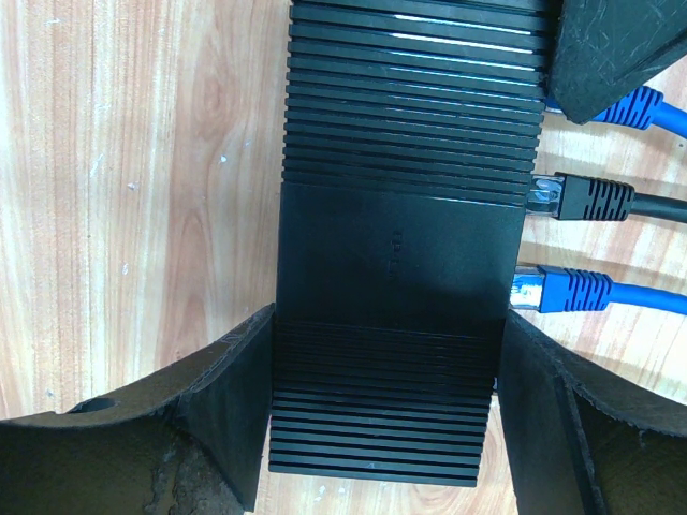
<question>Could you estimate how far the surface at (193,295) is from the camera? A rough figure will do.</question>
<answer>I'd say 0.16 metres.</answer>
<question>What depth does the camera see the surface at (149,403) at? A rough figure will do.</question>
<answer>Around 0.08 metres.</answer>
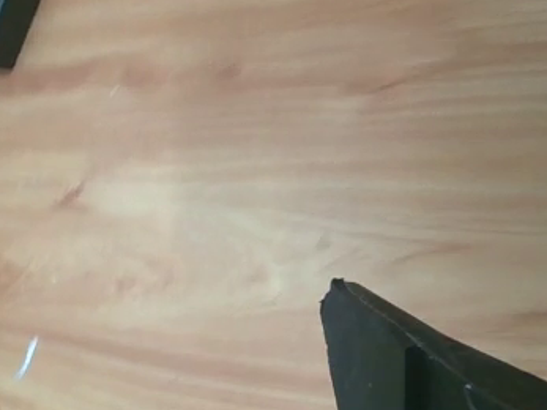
<question>Could you estimate how far the surface at (237,259) is from the camera? A rough figure will do.</question>
<answer>I'd say 0.31 metres.</answer>
<question>What depth does the camera see the surface at (265,142) at? A rough figure will do.</question>
<answer>Around 0.30 metres.</answer>
